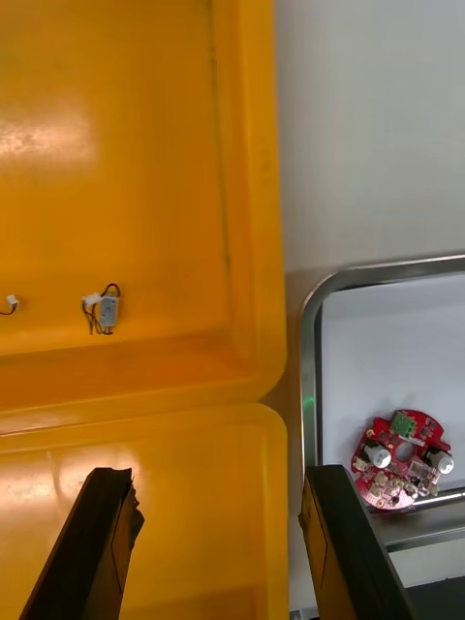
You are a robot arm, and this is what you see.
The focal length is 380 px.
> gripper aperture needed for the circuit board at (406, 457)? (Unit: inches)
3.2 inches
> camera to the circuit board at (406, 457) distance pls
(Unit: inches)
12.9 inches
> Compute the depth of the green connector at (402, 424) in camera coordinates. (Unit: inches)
12.3 inches
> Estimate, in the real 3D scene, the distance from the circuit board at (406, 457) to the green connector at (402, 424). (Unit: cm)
3.8 centimeters
